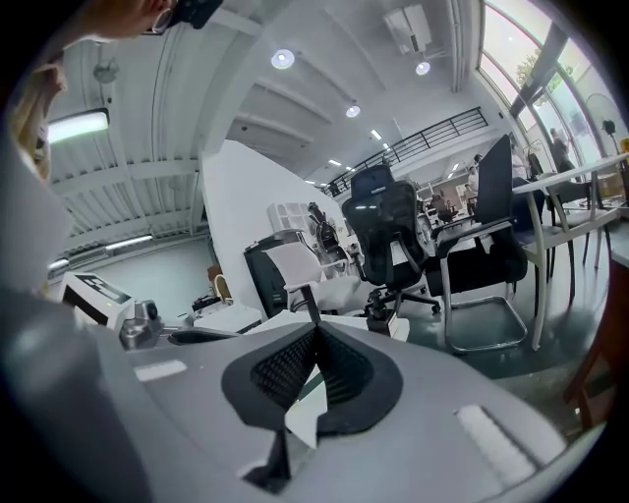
closer to camera: the spot at pixel (x=275, y=169) or the spot at pixel (x=367, y=137)? -> That would be the spot at pixel (x=275, y=169).
Say the depth of the spot at pixel (x=241, y=254). Answer in m. -> 1.53 meters or so.
I'd like the distance from the camera to the spot at pixel (x=190, y=321). Answer in m. -> 3.15 meters.
